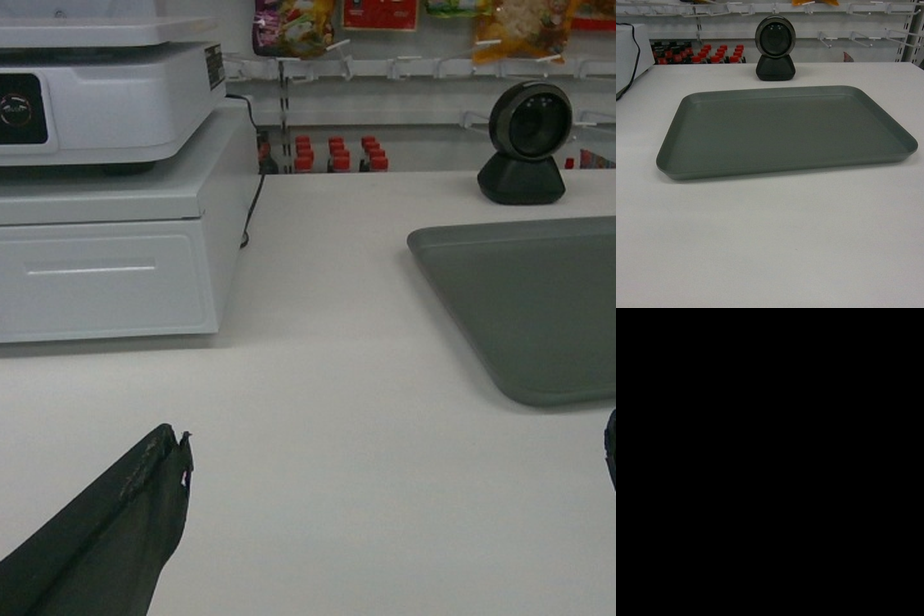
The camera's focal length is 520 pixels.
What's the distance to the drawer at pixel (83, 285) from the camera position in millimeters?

327 mm

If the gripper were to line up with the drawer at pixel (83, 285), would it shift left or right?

Left

